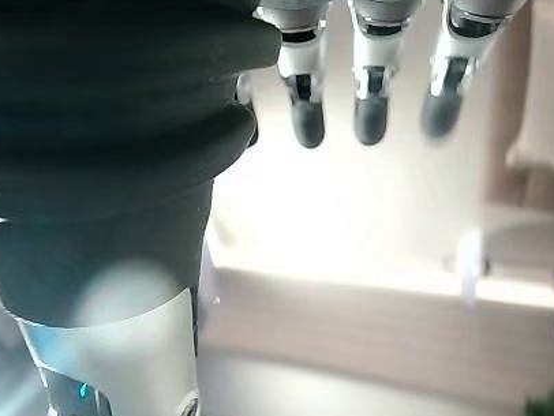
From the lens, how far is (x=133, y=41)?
0.050 meters

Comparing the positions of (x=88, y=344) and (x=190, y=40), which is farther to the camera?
(x=88, y=344)

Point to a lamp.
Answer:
[471, 262]

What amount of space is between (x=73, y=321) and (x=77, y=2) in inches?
2.08

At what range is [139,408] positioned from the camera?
0.090 m

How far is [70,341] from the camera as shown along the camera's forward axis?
82 millimetres

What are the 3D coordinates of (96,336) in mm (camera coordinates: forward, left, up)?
(80, 33, -23)

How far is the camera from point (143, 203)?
64 mm

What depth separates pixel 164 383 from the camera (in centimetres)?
8.9

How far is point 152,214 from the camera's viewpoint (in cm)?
7.1

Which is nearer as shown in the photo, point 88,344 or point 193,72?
point 193,72

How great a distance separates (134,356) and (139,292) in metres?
0.015

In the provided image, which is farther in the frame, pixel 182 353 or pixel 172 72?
pixel 182 353

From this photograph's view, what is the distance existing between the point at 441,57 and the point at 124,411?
0.133 m

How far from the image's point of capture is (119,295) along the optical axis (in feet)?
0.252

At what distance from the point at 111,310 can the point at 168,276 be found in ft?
0.037

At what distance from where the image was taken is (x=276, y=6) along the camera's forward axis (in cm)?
10.5

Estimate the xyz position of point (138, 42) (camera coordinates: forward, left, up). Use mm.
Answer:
(50, 15, 18)
